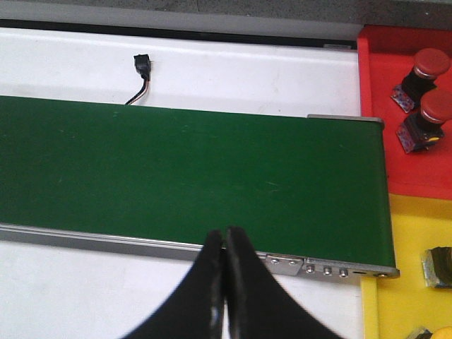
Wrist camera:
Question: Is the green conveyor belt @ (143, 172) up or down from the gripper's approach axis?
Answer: Down

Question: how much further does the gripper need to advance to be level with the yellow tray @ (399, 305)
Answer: 17 centimeters

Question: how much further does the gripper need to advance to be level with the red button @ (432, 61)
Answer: 30 centimeters

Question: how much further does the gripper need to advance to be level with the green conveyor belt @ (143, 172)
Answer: 23 centimeters

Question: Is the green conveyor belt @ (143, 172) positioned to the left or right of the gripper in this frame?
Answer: Left

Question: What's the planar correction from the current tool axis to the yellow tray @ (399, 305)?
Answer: 17 centimeters right; 18 centimeters down

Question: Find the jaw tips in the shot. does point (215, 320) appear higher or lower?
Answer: Lower

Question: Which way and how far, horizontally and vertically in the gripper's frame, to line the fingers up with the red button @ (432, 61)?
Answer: 22 centimeters right; 4 centimeters up

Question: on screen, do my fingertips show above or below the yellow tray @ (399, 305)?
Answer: Above

